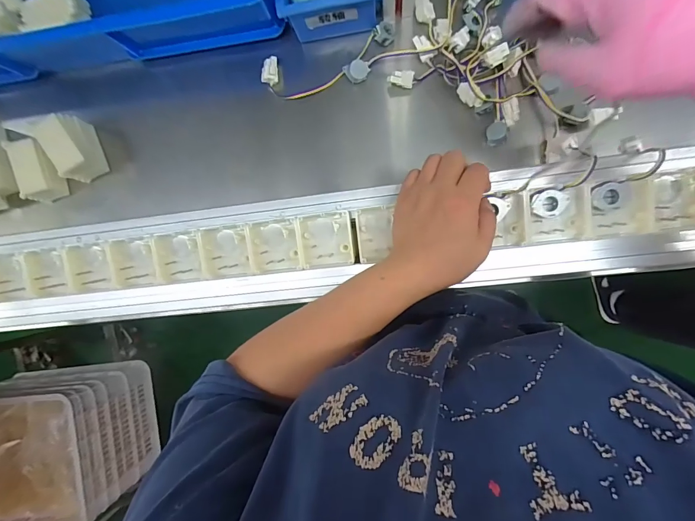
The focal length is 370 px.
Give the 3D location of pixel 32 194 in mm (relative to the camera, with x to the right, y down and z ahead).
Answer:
(-453, -95, 533)

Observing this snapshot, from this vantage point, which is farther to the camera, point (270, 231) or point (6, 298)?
point (6, 298)

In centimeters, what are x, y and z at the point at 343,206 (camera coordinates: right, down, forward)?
(-0.5, -5.4, 37.5)

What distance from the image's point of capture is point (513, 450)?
196 mm

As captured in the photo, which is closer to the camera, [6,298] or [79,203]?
[6,298]

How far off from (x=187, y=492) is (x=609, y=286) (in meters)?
1.261

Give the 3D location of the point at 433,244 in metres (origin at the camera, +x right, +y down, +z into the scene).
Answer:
(0.070, -0.013, 0.301)

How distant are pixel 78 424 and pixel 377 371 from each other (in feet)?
3.670

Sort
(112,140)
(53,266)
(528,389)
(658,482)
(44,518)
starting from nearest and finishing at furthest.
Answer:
(658,482) → (528,389) → (53,266) → (112,140) → (44,518)

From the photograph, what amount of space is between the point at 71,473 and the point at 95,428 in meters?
0.120

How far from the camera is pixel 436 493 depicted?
0.183m

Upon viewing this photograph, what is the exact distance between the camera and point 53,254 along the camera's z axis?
0.404 metres

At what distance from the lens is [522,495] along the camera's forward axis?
180 mm

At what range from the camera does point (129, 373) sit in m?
1.236

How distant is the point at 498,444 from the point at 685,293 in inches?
34.47

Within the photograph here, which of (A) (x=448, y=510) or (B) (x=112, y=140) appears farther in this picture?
(B) (x=112, y=140)

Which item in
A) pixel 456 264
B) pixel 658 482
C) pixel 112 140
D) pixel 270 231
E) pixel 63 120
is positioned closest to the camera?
pixel 658 482

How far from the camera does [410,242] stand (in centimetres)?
30.8

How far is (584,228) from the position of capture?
0.329m

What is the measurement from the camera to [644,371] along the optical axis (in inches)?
8.42

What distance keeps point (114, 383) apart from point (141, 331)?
33.2cm

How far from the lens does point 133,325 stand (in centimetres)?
142.6

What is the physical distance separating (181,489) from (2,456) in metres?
1.252
